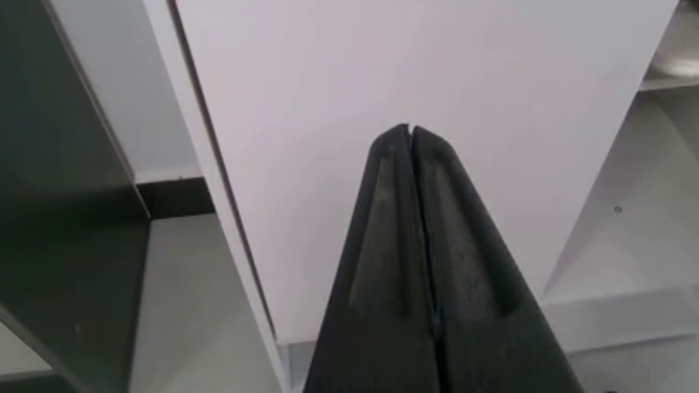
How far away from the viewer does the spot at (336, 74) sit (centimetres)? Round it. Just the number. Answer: 32
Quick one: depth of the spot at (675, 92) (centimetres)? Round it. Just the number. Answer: 68
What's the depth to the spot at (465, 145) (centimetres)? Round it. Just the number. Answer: 38
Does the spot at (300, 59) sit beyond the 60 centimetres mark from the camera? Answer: No
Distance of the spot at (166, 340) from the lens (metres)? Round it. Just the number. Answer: 0.71
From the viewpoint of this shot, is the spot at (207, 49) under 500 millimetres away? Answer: Yes
